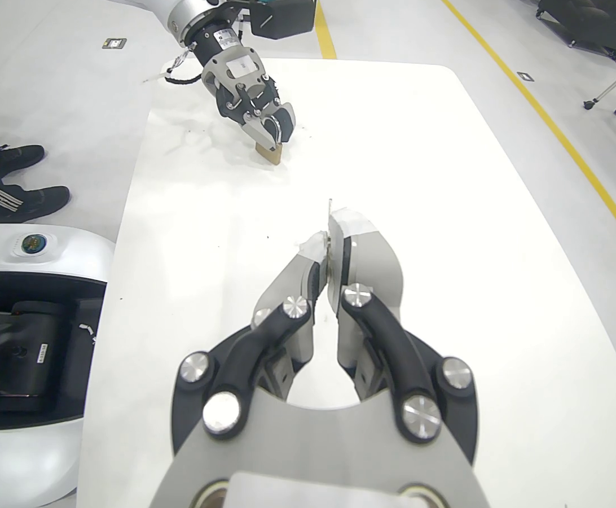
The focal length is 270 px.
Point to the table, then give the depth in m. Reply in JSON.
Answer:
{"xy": [445, 183], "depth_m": 0.394}

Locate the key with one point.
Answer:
(329, 209)

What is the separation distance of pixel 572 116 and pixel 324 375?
2.956 m

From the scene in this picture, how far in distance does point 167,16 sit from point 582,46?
486.3 centimetres

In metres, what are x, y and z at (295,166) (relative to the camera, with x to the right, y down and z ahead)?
(-0.014, -0.127, 0.385)

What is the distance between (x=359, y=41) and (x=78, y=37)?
2.040 m

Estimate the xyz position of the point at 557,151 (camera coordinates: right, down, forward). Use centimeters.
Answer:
(171.5, -69.5, 168.7)

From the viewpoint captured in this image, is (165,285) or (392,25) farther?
(392,25)

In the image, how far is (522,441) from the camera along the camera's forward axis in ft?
0.851

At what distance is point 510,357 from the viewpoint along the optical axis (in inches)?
11.52

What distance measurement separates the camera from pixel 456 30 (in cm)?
238.1

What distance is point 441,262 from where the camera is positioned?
336 millimetres

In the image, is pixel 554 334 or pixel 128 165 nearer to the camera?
pixel 554 334

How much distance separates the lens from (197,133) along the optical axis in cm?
39.8

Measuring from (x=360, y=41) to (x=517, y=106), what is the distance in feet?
4.396

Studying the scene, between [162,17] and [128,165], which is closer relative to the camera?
[162,17]

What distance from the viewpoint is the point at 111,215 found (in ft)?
3.482

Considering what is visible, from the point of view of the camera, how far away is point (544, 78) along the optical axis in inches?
85.46

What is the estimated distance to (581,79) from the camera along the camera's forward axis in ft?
7.522
